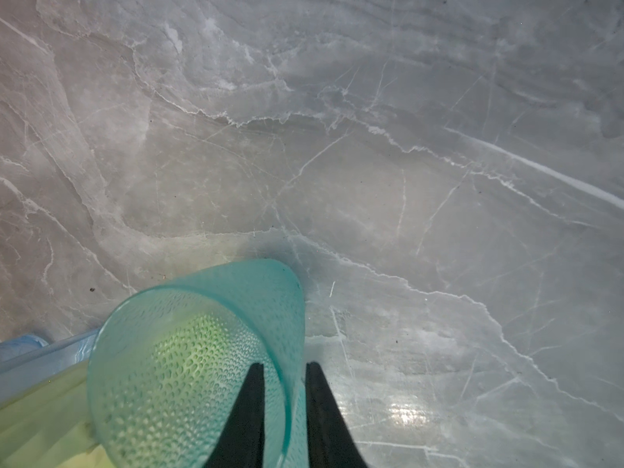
What depth would a depth sensor at the camera report for point (126, 78)?
20.1 cm

Tell me how far into the scene point (6, 139) sits, measured from the camera.
21.8 cm

Checking: how far is point (504, 35) from point (103, 154)?
30.6 cm

I need the actual distance from point (550, 440) to point (318, 263), not the on-screen one.
18.6 cm

Need depth of point (103, 154) from the camera.
20.9 cm

I need the actual distance from point (6, 139) to point (126, 78), not the on-screen one.
13.8 cm

How far is point (504, 35) from where the picture was taken?
17.4 cm

